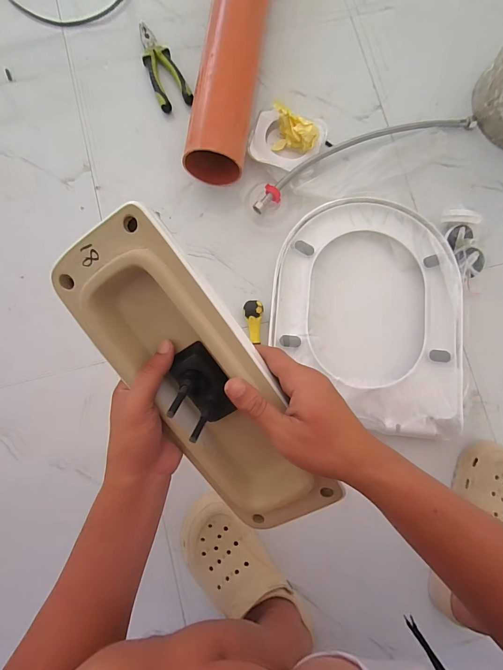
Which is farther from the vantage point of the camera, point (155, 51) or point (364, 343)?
point (155, 51)

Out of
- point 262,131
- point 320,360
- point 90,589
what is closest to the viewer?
point 90,589

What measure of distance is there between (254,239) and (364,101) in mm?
356

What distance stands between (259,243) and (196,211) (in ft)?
0.430

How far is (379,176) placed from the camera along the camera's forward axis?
618 mm

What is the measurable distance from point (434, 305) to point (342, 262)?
17.1 centimetres

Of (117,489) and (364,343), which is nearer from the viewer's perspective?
(117,489)

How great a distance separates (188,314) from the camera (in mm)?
283

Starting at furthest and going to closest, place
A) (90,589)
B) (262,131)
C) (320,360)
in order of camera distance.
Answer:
1. (262,131)
2. (320,360)
3. (90,589)

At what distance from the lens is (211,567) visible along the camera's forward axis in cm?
49.1

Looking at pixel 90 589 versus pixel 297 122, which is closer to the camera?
pixel 90 589

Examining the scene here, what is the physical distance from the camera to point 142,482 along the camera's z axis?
0.974ft

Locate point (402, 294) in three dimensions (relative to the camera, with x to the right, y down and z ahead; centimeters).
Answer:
(26.3, -7.2, 58.0)

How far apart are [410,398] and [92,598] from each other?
19.45 inches

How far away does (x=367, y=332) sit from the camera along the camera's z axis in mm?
562

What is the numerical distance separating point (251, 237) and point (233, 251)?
0.042 metres

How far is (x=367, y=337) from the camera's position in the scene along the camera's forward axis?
56.0cm

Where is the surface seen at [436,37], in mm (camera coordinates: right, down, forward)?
(361, -582, 649)

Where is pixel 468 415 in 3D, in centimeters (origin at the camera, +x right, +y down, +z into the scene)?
(37.4, 13.8, 57.2)

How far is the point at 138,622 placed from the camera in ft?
1.617

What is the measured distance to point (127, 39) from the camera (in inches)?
24.84

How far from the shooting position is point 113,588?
29.1 centimetres

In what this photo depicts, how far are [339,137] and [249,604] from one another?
2.604 feet
